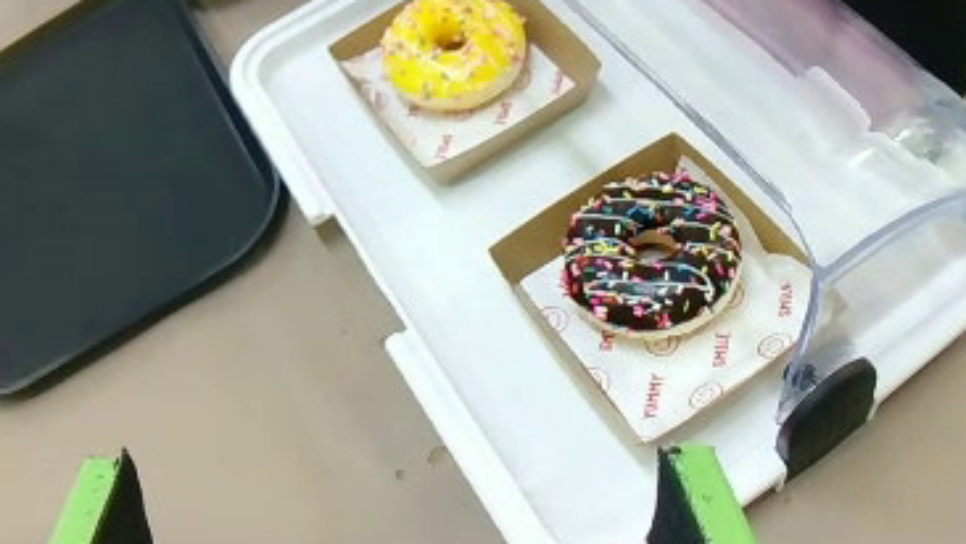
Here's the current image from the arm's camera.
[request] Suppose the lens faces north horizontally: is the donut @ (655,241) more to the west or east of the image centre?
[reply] East.
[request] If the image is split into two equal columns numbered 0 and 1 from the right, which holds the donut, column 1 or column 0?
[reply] Column 0.
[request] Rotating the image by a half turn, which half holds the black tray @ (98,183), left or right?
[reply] Right.
